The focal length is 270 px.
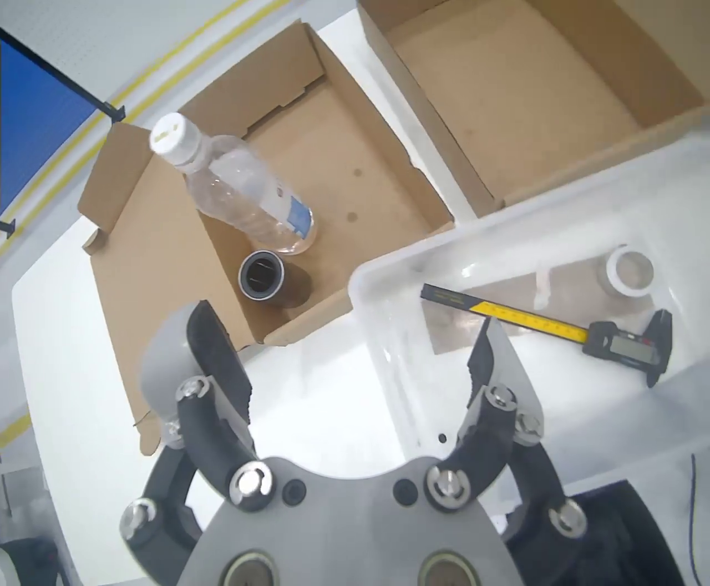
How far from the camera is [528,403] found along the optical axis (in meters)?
0.086

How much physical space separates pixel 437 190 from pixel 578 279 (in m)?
0.171

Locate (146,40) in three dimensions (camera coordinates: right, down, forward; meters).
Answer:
(-1.301, -1.687, 1.506)

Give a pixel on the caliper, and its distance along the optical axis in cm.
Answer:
(547, 321), 24.9 cm

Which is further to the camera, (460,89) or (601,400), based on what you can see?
(460,89)

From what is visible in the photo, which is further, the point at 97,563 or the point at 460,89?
the point at 97,563

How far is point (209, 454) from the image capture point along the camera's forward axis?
0.069m

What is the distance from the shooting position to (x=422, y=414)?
0.907 ft

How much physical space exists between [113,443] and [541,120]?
712mm

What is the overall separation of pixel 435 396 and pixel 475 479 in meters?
0.226

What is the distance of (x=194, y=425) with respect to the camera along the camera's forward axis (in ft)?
0.243

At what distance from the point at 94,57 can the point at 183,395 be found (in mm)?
2603

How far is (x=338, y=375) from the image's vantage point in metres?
0.303

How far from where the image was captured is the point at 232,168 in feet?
0.632

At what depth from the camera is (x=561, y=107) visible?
10.64 inches

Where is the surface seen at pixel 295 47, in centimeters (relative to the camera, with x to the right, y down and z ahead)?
(-6.6, -31.4, 30.6)

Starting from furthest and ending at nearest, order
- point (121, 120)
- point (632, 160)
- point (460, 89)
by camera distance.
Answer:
point (121, 120) > point (460, 89) > point (632, 160)

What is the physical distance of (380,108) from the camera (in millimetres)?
328
